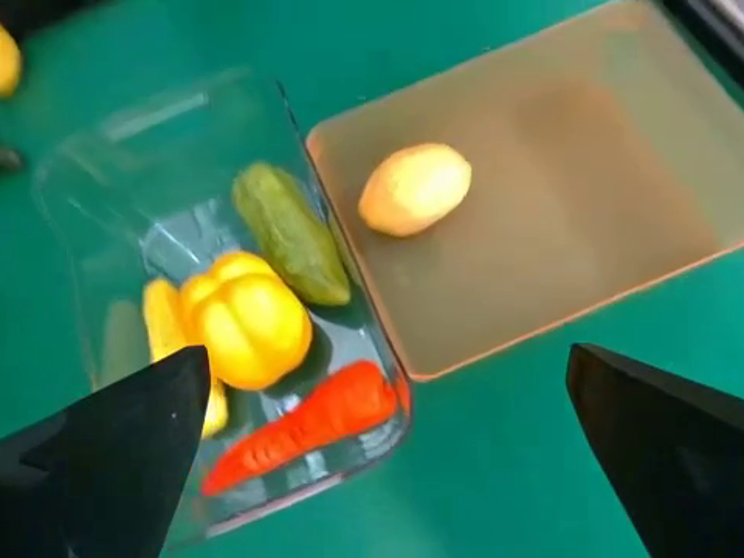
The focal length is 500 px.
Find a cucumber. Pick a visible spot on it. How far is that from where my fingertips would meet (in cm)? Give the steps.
Where the fingertips would meet: at (398, 365), depth ≈ 10.9 cm
Cucumber: at (292, 233), depth ≈ 33.4 cm
Forward = object depth − fingertip depth = 33.4 − 10.9 = 22.5 cm
Right of the fingertips ≈ -4.9 cm
Down from the fingertips ≈ -4.9 cm
Distance = √(forward² + right² + down²) = √(22.5² + (-4.9)² + (-4.9)²) = 23.5 cm
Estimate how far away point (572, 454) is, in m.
0.316
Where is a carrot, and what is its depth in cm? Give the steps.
Position in the image: (307, 422)
Edges: (207, 473), (388, 383)
Span in pixels = √((388 − 207)² + (473 − 383)²) = 202 px
Actual span ≈ 13.2 cm
Depth = focal length × actual span ÷ span in pixels = 500 × 13.2 ÷ 202 = 32.7 cm
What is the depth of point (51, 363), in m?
0.389
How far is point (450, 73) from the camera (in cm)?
34.0
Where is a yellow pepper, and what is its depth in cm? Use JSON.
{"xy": [250, 316], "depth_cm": 28.8}
